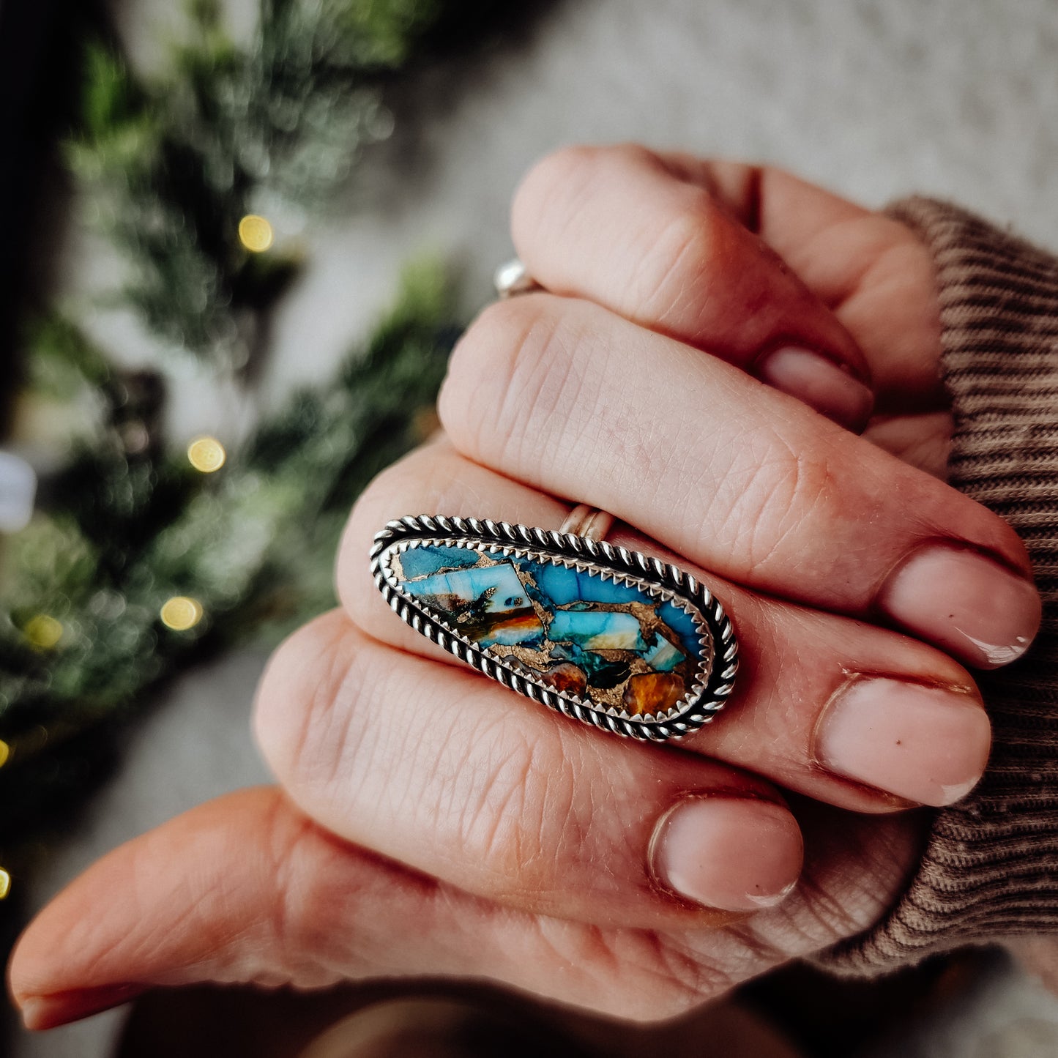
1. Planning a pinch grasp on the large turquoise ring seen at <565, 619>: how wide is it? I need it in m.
From the image, the width of the large turquoise ring seen at <565, 619> is estimated at 0.018 metres.
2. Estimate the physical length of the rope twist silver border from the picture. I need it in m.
The actual length of the rope twist silver border is close to 0.036 metres.
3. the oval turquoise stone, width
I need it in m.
The physical width of the oval turquoise stone comes out to 0.011 metres.
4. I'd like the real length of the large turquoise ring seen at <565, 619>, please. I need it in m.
The estimate for the length of the large turquoise ring seen at <565, 619> is 0.036 metres.
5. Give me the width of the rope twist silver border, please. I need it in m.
To fit around the rope twist silver border, the fingers should spread 0.016 metres.
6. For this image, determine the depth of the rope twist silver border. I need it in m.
The range from the camera to the rope twist silver border is 0.095 metres.
